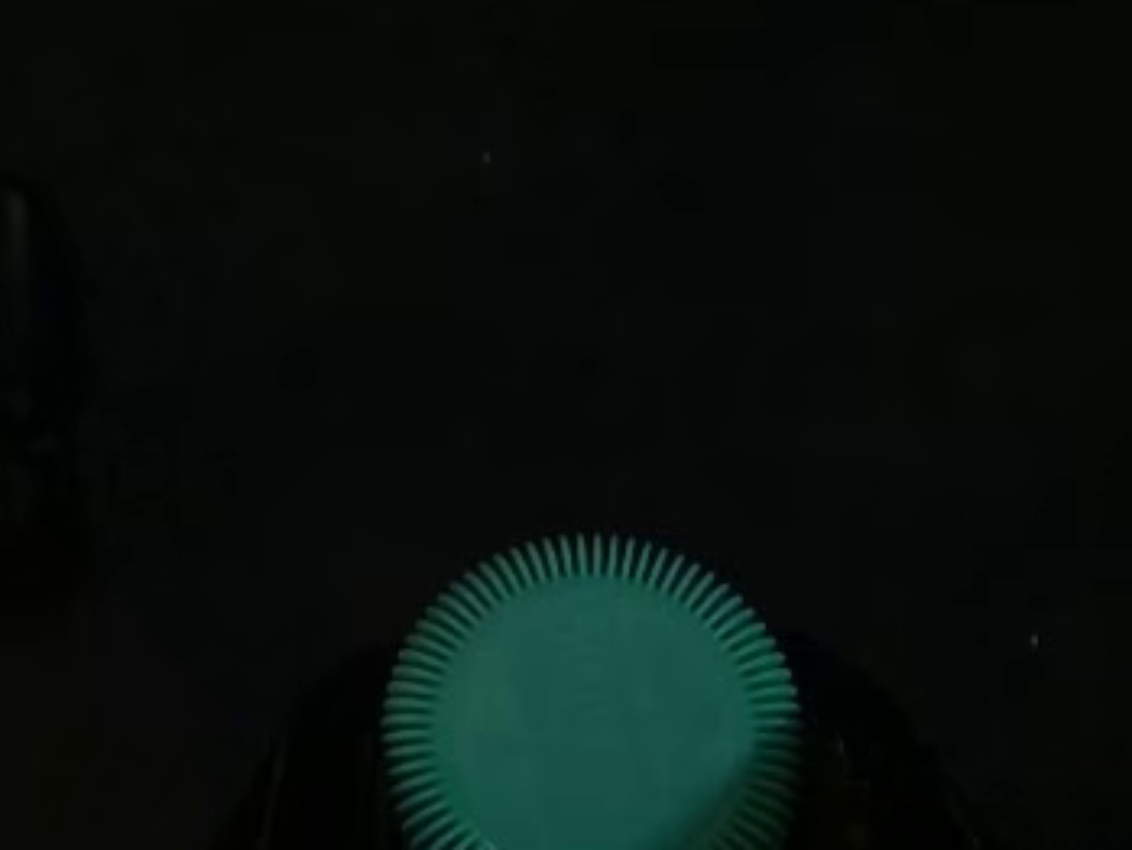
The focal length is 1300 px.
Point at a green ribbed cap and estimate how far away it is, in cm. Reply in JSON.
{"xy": [595, 708], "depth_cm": 8.4}
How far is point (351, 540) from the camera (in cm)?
60.4
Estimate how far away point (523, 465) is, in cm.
60.9
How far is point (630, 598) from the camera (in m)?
0.088
